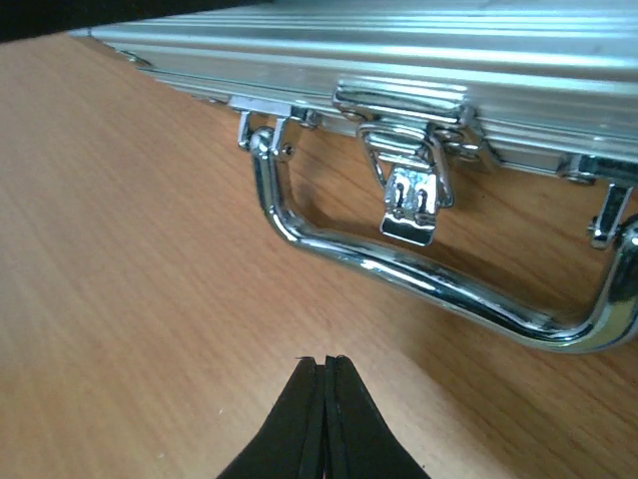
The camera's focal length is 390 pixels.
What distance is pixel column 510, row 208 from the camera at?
roughly 4.0 in
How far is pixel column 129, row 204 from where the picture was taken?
roughly 7.8 in
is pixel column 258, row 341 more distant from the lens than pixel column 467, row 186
yes
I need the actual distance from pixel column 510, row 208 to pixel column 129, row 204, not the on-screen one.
roughly 6.8 in
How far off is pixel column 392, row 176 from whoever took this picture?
roughly 3.7 in
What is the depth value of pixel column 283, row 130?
roughly 4.4 in
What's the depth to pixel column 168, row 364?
roughly 6.7 in
